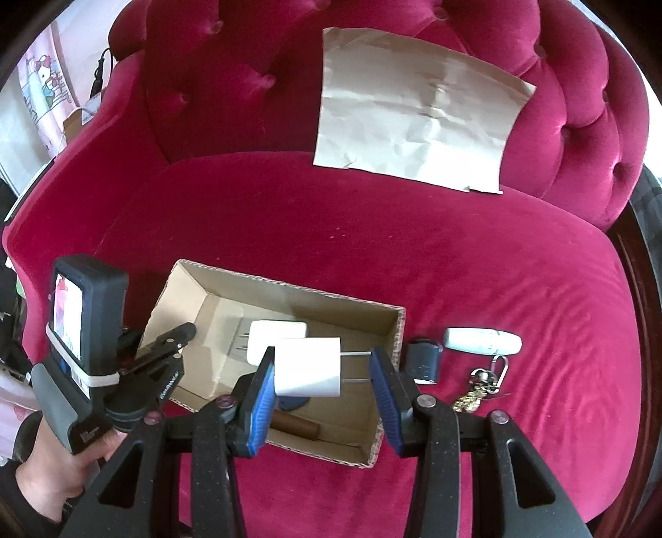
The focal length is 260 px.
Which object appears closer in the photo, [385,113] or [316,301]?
[316,301]

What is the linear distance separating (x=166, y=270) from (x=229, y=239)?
97 millimetres

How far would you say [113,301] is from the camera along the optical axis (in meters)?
0.11

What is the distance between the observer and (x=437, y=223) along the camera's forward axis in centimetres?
29.3

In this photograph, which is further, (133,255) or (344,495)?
(133,255)

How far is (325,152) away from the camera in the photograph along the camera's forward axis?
34.6 centimetres

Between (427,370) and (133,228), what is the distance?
0.47m

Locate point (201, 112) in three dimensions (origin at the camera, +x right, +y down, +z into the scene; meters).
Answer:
(-0.232, -0.326, 0.349)

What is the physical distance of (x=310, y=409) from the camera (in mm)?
207

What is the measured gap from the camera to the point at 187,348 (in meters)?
0.24

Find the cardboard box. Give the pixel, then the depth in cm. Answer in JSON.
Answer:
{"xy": [289, 289], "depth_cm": 19.7}

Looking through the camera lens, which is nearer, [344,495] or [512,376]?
[344,495]

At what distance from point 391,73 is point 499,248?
0.28 metres

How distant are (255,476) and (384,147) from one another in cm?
44.0

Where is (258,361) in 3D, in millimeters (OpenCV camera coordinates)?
(-58, 63, 206)

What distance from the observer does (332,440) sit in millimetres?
192

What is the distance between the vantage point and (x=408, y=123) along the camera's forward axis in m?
0.31

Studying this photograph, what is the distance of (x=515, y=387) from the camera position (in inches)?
7.83
